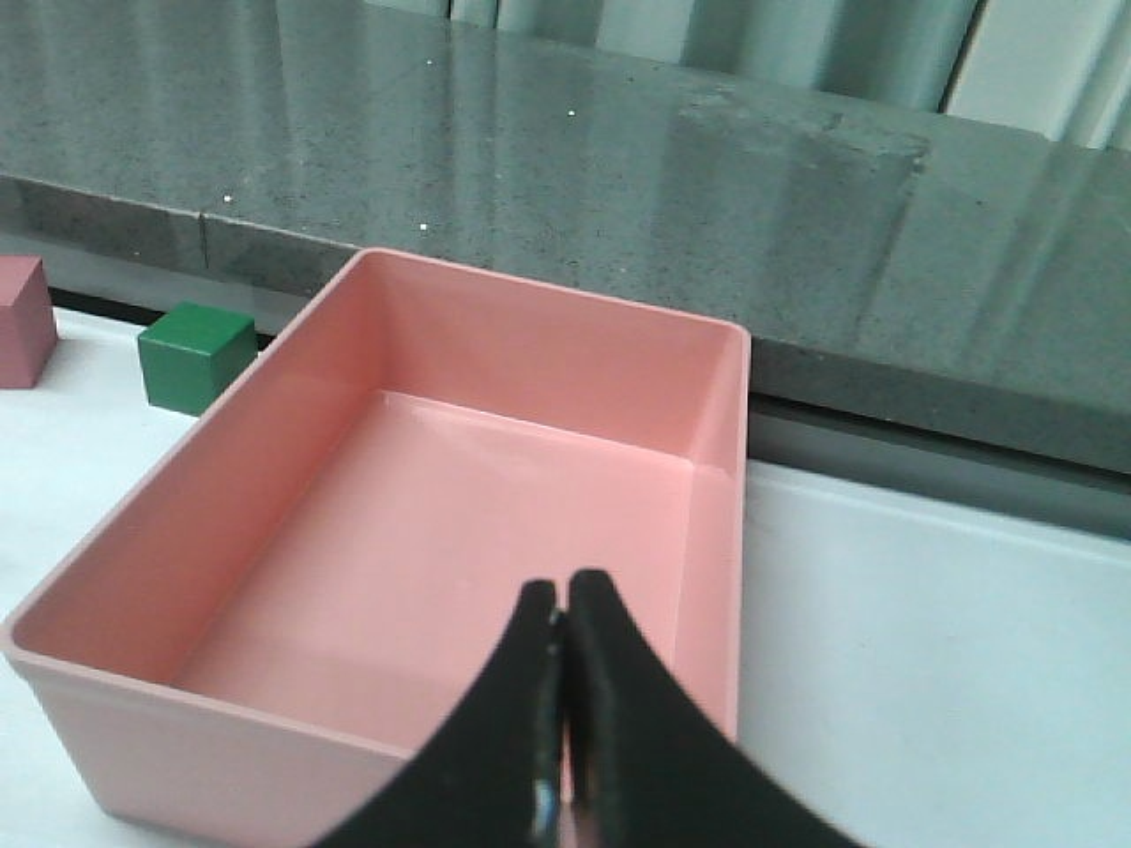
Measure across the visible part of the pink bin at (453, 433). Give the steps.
Real size ~ 25.1 cm
Edges: (83, 540), (739, 564)
Size in pixels = sqrt((739 - 83)**2 + (564 - 540)**2) = 656 px
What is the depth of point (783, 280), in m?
0.599
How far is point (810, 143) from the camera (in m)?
0.869
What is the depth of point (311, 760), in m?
0.277
